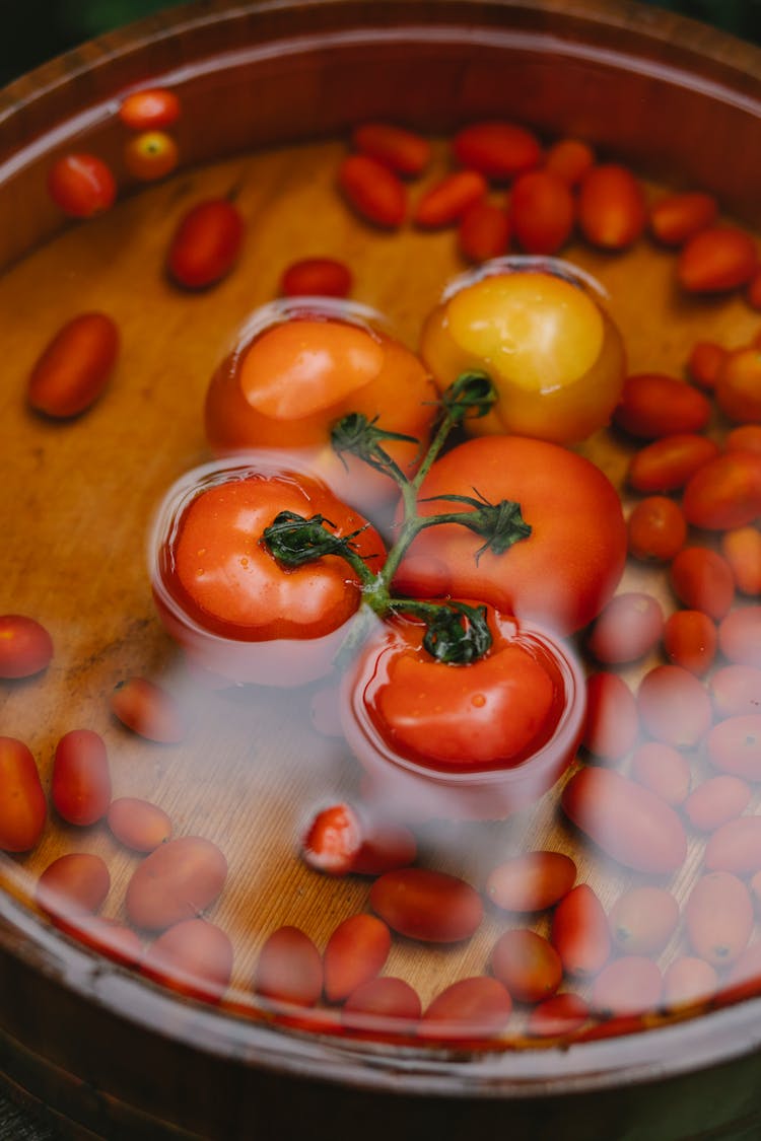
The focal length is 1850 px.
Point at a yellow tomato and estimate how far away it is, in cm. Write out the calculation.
Location: (531, 354)
Endpoints: (439, 306), (617, 400)
Size in pixels = √((617 − 439)² + (400 − 306)²) = 201 px
Physical size ≈ 5.8 cm
Distance = focal length × physical size / size in pixels = 1850 × 5.8 / 201 = 53.4 cm
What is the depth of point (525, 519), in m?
0.504
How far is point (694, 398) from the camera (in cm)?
55.1
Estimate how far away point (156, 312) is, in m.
0.577
